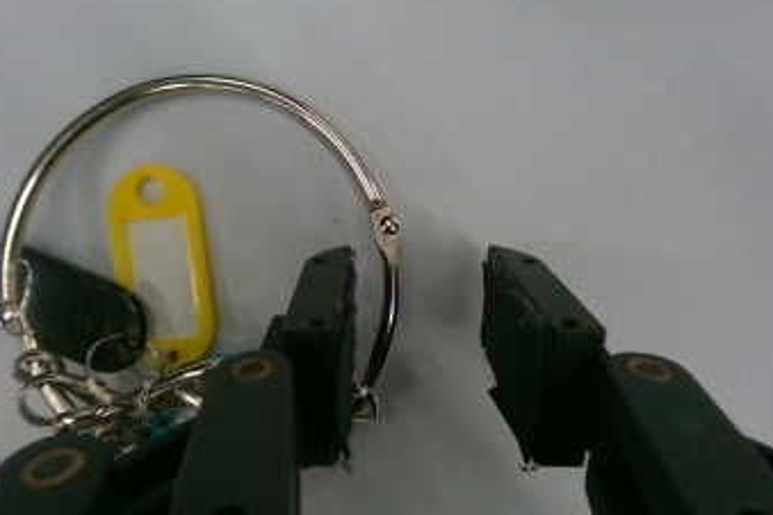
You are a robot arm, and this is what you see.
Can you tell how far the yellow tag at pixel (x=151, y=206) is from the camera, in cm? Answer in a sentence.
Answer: In camera coordinates, the yellow tag at pixel (x=151, y=206) has a depth of 11.9 cm.
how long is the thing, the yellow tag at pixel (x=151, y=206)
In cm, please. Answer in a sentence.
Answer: A ruler laid along the yellow tag at pixel (x=151, y=206) would read about 4.4 cm.
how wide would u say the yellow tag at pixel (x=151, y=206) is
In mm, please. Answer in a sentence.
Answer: A grasp on the yellow tag at pixel (x=151, y=206) requires a jaw opening of about 22 mm.
